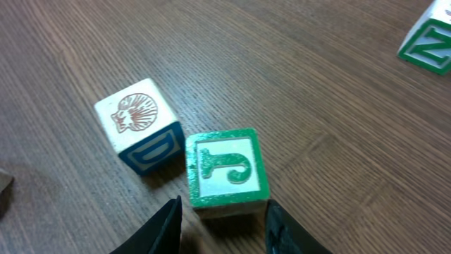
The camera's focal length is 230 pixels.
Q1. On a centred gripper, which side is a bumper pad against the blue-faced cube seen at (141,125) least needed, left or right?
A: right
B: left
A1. A

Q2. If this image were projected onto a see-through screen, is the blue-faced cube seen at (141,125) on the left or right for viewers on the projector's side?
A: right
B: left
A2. B

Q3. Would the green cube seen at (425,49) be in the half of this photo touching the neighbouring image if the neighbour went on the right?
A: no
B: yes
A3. B

